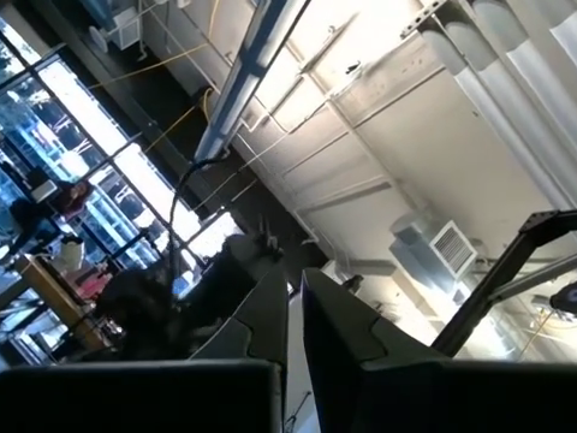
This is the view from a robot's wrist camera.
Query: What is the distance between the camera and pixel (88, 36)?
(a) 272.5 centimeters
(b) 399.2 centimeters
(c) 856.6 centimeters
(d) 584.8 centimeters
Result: (b) 399.2 centimeters
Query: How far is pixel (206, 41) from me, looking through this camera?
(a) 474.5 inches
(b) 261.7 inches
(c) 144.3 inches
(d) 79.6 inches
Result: (c) 144.3 inches
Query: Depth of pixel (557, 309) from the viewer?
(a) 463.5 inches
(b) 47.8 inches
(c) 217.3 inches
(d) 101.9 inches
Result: (d) 101.9 inches
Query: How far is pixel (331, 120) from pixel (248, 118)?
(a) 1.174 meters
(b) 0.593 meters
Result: (a) 1.174 meters
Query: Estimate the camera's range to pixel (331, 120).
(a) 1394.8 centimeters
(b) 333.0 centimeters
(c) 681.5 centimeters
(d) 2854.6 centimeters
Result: (b) 333.0 centimeters
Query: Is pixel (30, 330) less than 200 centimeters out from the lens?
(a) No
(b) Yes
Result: (a) No
